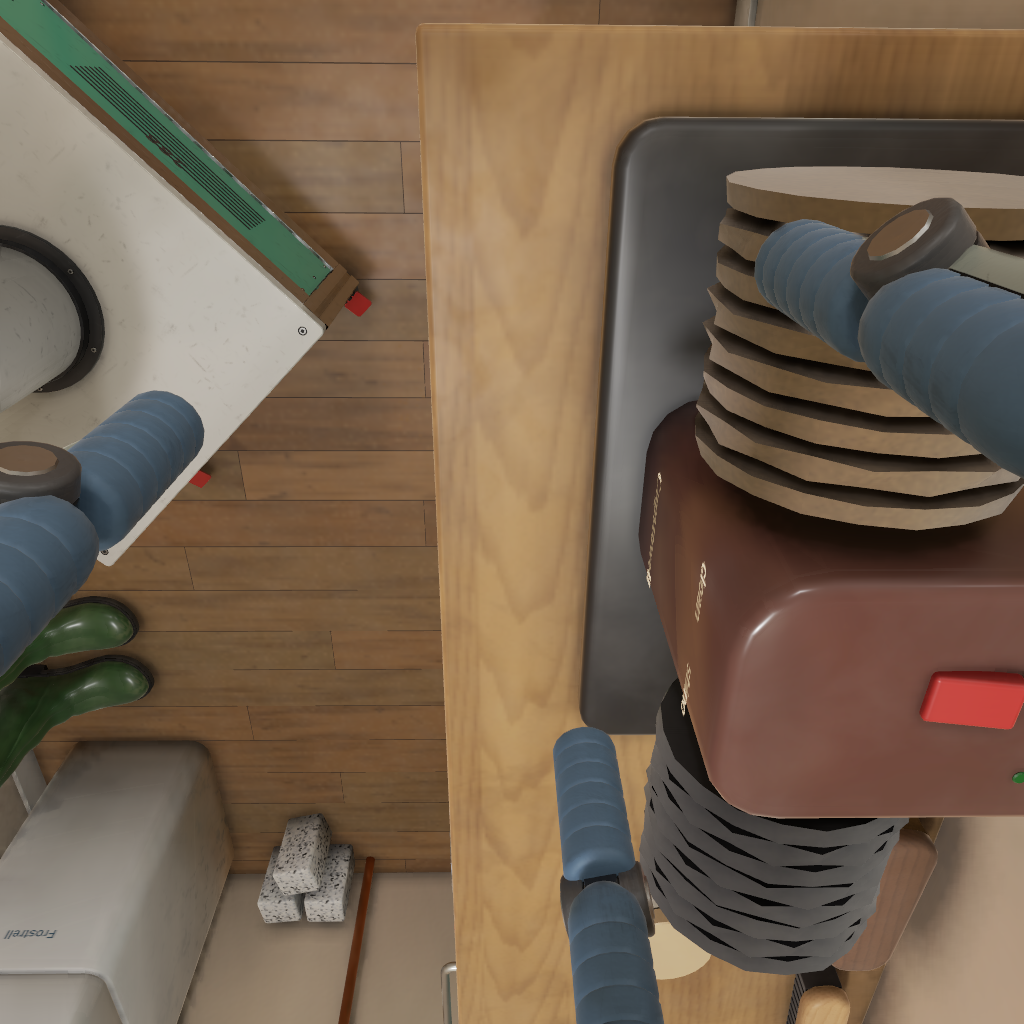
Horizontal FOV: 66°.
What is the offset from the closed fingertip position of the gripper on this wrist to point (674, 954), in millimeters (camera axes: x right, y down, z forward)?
(118, 323, 402)

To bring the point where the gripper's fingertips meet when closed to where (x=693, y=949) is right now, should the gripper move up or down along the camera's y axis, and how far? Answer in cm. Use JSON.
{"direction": "down", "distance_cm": 31.8}

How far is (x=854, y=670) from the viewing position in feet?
0.862

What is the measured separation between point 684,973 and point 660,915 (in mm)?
64

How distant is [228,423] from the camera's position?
3.269 feet

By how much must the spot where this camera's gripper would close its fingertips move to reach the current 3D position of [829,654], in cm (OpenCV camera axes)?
(10.5, 4.8, 9.2)

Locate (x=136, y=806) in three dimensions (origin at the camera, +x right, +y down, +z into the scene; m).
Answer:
(-0.735, 0.577, 1.530)

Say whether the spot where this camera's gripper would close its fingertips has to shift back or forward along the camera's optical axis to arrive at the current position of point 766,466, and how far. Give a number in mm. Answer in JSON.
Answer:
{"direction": "forward", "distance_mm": 100}

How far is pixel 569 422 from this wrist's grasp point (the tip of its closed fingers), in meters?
0.261

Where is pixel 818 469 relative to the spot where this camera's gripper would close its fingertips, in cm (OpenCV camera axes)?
(9.6, -1.2, 7.9)

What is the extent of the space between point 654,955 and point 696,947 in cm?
3.1

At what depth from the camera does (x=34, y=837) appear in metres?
1.465

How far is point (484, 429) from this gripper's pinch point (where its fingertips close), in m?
0.260

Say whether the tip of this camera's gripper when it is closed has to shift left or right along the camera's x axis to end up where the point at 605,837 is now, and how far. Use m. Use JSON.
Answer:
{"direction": "right", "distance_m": 0.020}

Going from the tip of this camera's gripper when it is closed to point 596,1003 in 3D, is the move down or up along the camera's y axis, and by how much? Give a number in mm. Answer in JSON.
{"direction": "down", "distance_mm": 89}

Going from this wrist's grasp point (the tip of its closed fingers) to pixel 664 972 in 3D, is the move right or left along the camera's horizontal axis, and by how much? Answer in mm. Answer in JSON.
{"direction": "right", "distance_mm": 113}

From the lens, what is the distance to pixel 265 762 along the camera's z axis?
1723mm

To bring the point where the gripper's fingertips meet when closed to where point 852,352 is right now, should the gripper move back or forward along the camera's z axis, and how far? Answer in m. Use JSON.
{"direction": "back", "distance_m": 0.054}

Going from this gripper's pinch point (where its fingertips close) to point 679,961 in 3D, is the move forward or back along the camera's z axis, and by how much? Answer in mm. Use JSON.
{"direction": "forward", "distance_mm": 406}
